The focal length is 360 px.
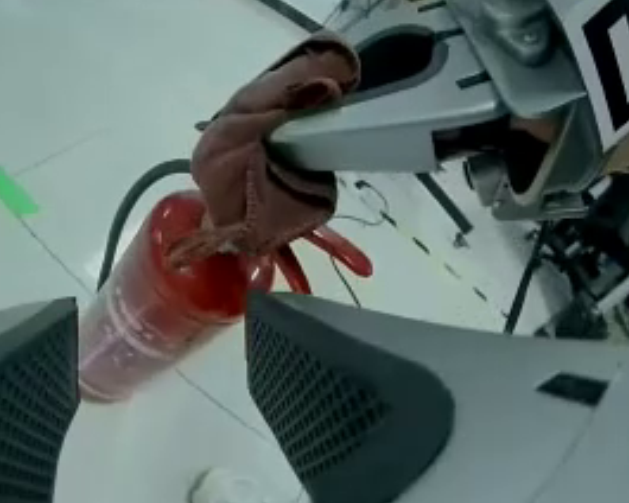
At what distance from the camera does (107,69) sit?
3.001 ft

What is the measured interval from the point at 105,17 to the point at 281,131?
4.943 feet

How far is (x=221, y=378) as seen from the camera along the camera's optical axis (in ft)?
2.251

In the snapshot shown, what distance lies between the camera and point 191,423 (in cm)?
60.3

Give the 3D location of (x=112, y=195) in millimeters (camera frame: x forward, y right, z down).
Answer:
(702, -431, -101)

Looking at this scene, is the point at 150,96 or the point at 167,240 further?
the point at 150,96

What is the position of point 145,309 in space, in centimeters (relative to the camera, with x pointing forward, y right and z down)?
(30.1, -13.9, 5.8)

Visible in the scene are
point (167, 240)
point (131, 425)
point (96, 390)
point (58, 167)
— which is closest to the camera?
point (167, 240)

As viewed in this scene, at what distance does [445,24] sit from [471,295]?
151.8cm

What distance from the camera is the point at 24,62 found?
2.212 feet

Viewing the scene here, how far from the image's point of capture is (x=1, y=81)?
59.5 centimetres

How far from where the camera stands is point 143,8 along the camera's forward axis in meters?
1.353

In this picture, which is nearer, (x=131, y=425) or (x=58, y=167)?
(x=131, y=425)

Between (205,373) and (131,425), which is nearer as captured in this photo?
(131,425)

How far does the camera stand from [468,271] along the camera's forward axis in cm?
167.2

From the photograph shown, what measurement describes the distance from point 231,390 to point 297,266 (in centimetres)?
48.2

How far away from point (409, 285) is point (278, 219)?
3.854 feet

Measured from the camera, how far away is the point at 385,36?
0.172 metres

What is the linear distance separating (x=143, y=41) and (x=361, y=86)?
140.3 cm

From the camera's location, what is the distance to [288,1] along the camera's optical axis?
292.7 centimetres

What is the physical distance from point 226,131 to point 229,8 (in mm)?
2666

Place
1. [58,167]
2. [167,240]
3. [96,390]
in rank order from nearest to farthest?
[167,240], [96,390], [58,167]

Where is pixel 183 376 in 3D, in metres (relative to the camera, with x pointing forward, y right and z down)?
(0.636, -0.211, 0.231)
